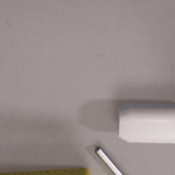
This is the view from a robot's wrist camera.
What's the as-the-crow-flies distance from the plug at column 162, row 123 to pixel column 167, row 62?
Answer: 1.3 in
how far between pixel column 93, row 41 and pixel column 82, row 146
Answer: 2.5 in
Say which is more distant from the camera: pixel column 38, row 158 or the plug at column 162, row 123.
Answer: pixel column 38, row 158
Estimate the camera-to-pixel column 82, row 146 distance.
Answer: 6.5 in
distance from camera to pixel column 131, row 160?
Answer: 6.6 in
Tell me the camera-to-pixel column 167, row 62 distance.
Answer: 5.9 in
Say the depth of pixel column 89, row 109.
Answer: 6.3 in
